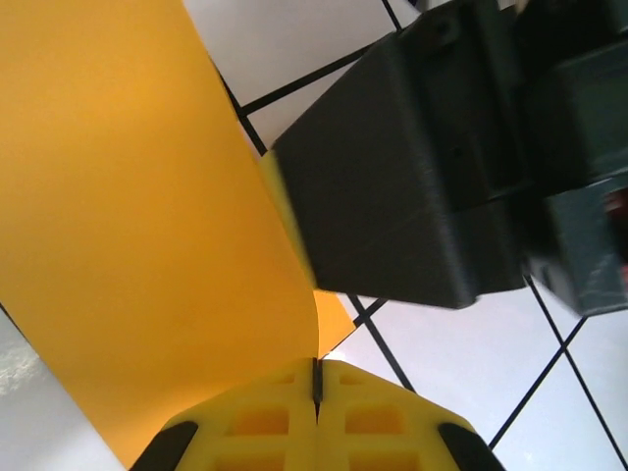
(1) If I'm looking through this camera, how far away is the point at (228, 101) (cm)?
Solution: It's roughly 15.3 centimeters from the lens.
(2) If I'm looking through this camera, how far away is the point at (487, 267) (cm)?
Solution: It's roughly 8.5 centimeters from the lens.
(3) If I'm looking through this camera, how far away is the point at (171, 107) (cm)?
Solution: It's roughly 14.3 centimeters from the lens.
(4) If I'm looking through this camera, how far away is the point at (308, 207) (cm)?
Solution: It's roughly 9.4 centimeters from the lens.
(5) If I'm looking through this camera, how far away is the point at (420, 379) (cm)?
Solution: It's roughly 18.2 centimeters from the lens.
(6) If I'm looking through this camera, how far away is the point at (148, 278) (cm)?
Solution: It's roughly 13.5 centimeters from the lens.
